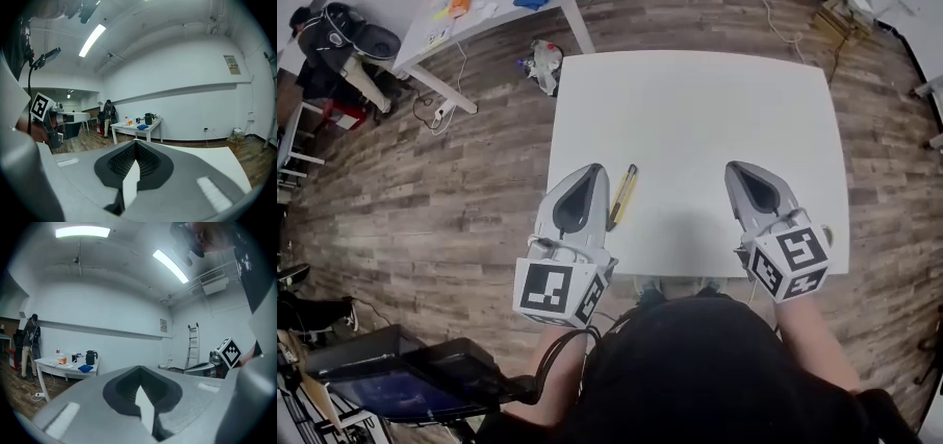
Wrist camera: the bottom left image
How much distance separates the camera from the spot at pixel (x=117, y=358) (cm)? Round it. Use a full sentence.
The camera sees the spot at pixel (x=117, y=358) at a depth of 158 centimetres.
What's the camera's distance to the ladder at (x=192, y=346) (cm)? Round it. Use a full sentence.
From the lens, the ladder at (x=192, y=346) is about 194 centimetres away.
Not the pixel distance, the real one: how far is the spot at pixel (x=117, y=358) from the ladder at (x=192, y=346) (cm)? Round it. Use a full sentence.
The spot at pixel (x=117, y=358) and the ladder at (x=192, y=346) are 253 centimetres apart.
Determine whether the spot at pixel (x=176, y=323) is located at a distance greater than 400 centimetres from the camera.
no
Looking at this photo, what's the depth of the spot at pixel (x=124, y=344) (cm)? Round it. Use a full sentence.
Relative to the camera, the spot at pixel (x=124, y=344) sits at a depth of 173 centimetres.
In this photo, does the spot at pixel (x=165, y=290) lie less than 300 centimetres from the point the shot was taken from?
yes
